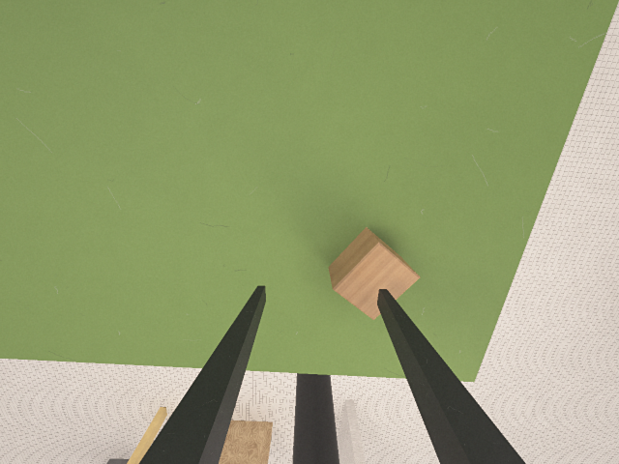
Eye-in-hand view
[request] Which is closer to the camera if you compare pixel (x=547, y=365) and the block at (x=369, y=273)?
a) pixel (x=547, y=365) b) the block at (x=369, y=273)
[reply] b
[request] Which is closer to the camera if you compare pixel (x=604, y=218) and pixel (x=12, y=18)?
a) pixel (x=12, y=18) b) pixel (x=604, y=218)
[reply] a
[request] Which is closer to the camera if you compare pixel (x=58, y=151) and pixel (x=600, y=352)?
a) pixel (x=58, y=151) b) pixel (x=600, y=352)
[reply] a
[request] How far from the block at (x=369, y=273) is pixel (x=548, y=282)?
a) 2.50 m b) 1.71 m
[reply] b
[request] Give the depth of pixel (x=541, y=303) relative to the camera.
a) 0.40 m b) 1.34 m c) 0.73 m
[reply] b
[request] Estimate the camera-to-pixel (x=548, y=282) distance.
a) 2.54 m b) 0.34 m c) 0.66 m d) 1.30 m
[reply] d
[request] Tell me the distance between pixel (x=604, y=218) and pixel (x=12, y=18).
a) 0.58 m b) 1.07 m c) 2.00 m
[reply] c
